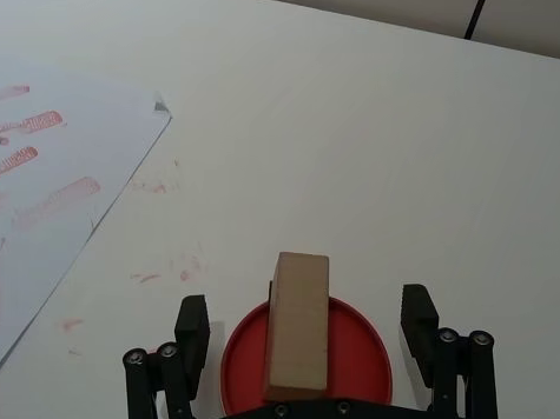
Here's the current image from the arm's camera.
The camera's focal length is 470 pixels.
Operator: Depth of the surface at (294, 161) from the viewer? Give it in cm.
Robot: 26.5
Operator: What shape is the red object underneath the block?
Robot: Round, like a disc
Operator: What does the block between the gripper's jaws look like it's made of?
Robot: It looks like it's made of wood.
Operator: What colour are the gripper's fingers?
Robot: The gripper's fingers are black.
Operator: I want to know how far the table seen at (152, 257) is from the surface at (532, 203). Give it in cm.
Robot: 20.9
